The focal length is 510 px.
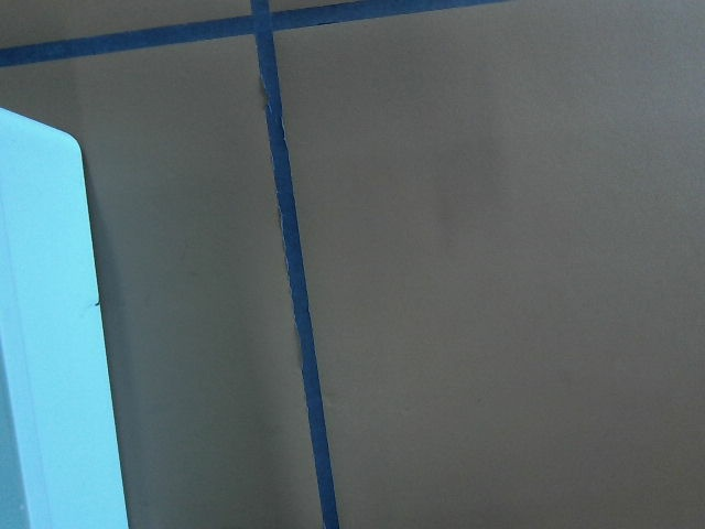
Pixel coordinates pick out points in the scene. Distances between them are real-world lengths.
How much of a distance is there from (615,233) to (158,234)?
276 mm

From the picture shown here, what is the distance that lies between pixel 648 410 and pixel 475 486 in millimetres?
120

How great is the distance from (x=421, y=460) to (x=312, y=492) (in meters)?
0.07

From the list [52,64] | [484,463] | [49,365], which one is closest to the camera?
[49,365]

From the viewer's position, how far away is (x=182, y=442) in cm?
32.4

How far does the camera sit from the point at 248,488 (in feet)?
1.08

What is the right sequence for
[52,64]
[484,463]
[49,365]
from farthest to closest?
[484,463] → [52,64] → [49,365]

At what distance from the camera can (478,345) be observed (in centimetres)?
31.7

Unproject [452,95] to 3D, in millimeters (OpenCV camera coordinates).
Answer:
(57, -98, 297)

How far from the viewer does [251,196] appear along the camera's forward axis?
30.3 cm

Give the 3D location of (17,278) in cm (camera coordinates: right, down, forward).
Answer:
(-14.7, 0.7, 22.2)

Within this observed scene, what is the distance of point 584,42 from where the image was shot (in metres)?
0.29

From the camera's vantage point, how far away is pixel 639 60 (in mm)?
295

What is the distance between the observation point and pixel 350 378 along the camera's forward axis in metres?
0.32

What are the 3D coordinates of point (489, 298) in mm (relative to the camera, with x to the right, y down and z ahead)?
(83, 22, 313)

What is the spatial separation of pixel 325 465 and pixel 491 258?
0.552 feet

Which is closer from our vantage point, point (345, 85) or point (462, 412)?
point (345, 85)

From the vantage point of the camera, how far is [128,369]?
31.7cm

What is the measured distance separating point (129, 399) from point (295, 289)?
126mm

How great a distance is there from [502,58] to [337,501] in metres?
0.29

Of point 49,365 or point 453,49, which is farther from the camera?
point 453,49

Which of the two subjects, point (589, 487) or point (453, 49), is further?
point (589, 487)

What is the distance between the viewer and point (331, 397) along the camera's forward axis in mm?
321
